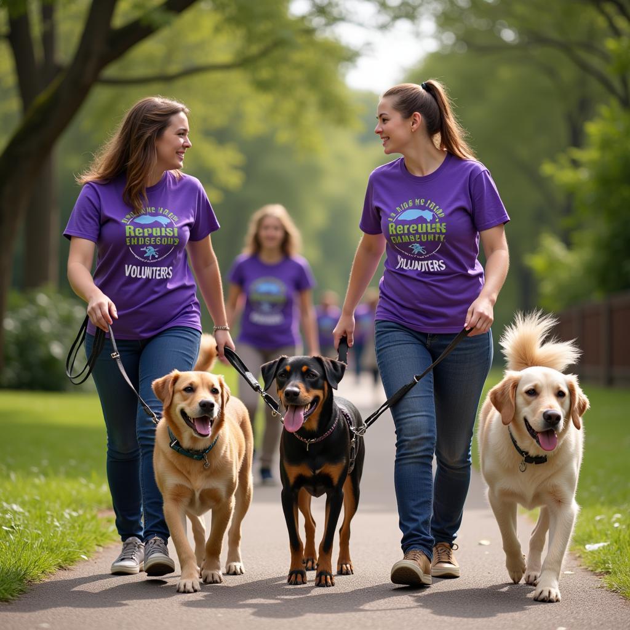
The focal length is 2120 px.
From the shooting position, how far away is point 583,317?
55625mm

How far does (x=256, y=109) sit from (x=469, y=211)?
55.4 m

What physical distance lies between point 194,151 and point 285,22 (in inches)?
1062

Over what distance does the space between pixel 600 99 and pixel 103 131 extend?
2389 centimetres

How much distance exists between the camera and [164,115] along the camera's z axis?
39.0 feet

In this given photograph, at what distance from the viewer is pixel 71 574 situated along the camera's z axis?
11.5 m

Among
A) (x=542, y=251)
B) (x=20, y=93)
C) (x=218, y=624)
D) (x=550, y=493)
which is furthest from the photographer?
(x=542, y=251)

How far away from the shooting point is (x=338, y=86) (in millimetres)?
51594

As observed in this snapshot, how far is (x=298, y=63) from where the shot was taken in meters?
47.2

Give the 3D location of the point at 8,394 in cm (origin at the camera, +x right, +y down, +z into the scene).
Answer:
(-591, 153, 4087)

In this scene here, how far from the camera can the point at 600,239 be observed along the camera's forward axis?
49.1m

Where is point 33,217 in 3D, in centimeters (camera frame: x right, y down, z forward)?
(-617, -214, 4647)

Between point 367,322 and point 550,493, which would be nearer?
point 550,493

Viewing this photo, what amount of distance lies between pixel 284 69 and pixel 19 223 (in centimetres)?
1284

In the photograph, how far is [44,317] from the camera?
44500 mm

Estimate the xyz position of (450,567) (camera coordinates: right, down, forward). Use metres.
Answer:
(0.74, 1.38, 11.61)

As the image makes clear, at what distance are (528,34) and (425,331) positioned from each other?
4803cm

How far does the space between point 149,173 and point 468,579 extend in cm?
284

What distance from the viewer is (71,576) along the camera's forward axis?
1142 centimetres

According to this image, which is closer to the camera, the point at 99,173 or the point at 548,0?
the point at 99,173

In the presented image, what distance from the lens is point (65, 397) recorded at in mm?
42781

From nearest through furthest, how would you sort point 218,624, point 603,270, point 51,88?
1. point 218,624
2. point 51,88
3. point 603,270

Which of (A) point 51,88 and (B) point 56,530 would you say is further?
(A) point 51,88
